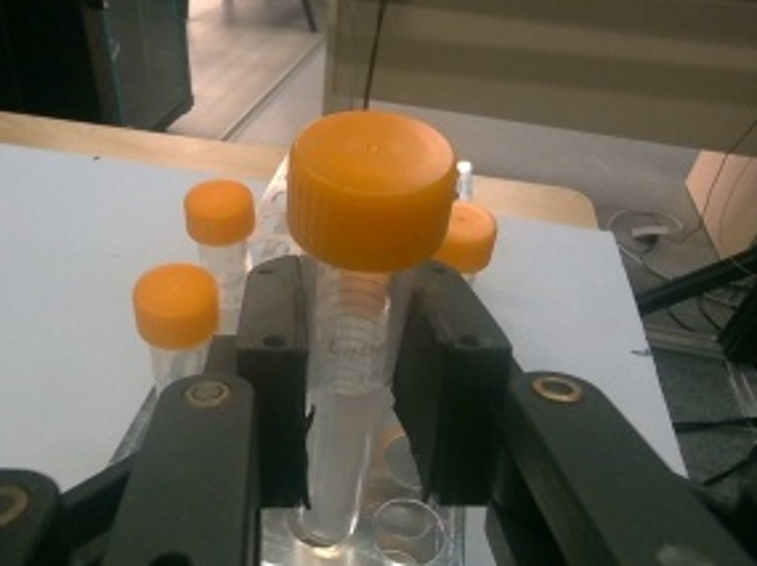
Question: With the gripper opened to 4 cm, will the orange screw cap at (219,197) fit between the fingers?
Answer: Yes

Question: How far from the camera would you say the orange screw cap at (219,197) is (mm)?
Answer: 173

